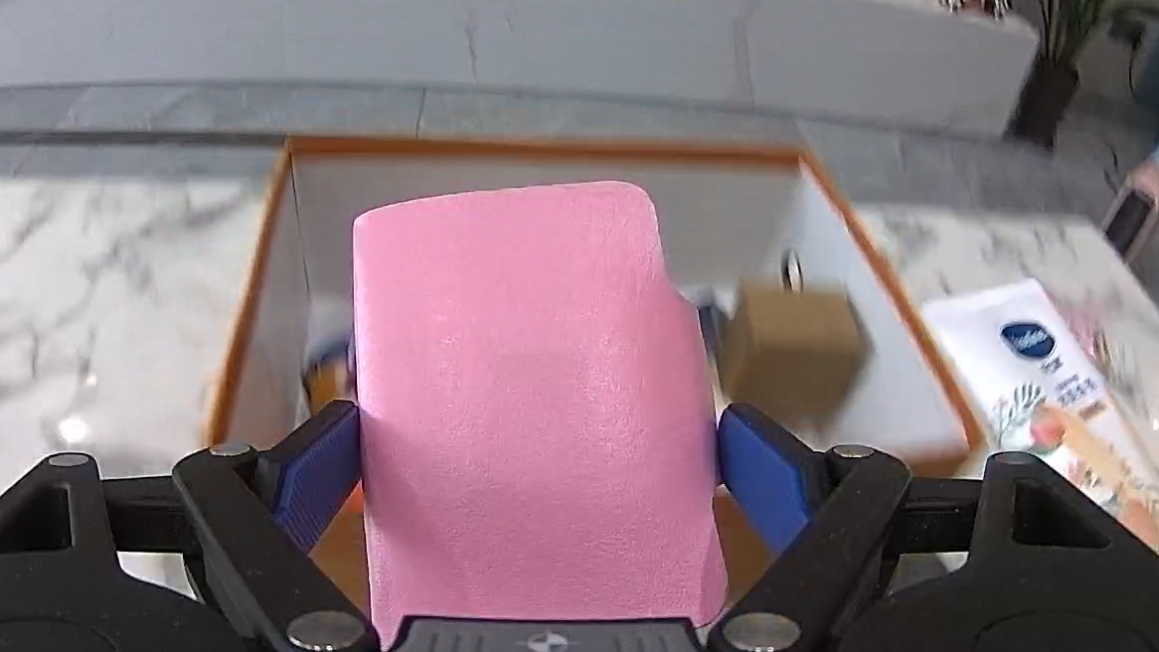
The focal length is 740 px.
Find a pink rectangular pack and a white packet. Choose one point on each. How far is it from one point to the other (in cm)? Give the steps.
Pink rectangular pack: pixel (528, 344), depth: about 15.2 cm
White packet: pixel (1085, 428), depth: about 14.0 cm
Difference in the image plane: about 13.7 cm
Depth difference = 15.2 - 14.0 = 1.2 cm
Total distance = sqrt(difference in the image plane^2 + depth difference^2) = sqrt(13.7^2 + 1.2^2) = 13.8 cm
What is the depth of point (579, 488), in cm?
13.2
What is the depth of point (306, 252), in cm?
41.5
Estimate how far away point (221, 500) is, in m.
0.082
